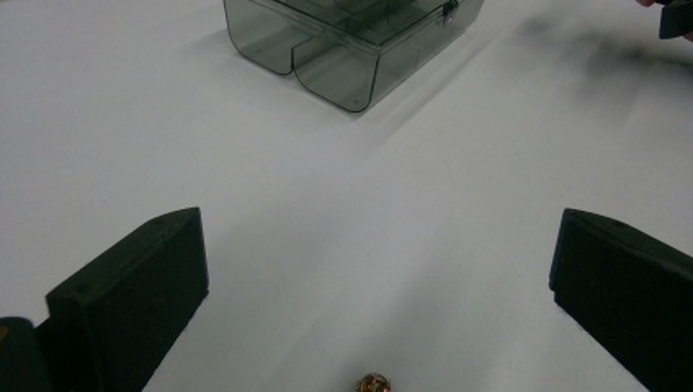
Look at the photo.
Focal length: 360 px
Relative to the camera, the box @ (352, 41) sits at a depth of 19.7 centimetres.
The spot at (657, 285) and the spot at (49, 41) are 34.6 centimetres apart.
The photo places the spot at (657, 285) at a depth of 6.3 centimetres.
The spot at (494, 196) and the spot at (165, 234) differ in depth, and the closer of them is the spot at (165, 234).
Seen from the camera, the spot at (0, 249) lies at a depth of 15.0 centimetres.
